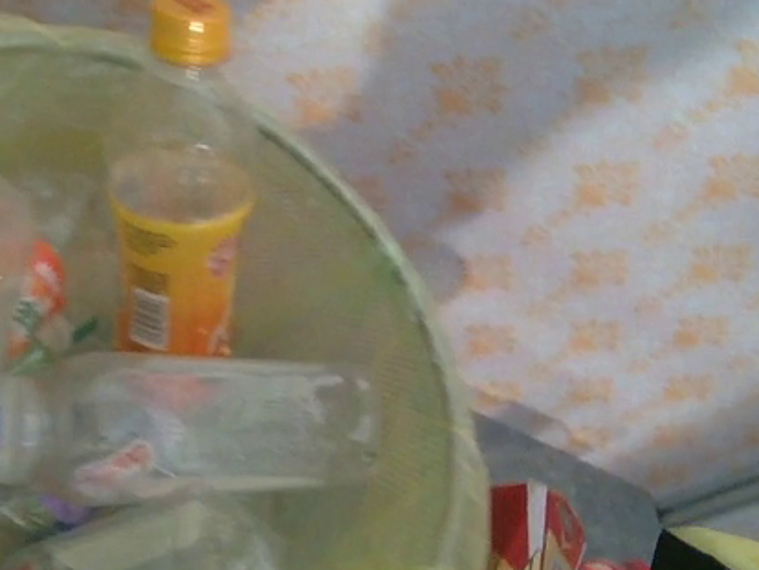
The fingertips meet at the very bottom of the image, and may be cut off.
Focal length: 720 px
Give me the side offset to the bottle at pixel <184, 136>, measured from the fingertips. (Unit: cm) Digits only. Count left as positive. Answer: 4.4
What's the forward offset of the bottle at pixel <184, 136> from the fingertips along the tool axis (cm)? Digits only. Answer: 21.6
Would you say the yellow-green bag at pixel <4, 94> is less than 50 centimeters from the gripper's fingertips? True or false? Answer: True.
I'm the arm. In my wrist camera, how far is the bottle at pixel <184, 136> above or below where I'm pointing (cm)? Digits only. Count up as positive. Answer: 0.7
